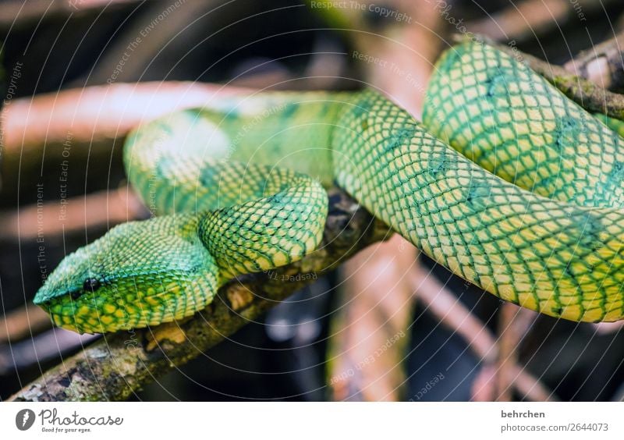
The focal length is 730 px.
**Width across the thin twig located at 473,333, please.**
0.6 cm

**Looking at this photo, what's the depth of the dry stick located at 206,327?
a) 65.9 cm
b) 17.3 cm
c) 33.7 cm
d) 8.8 cm**
b

**From where this photo was taken, how far away is the thin twig located at 473,333?
a) 19.0 cm
b) 38.4 cm
c) 4.7 cm
d) 9.4 cm**
a

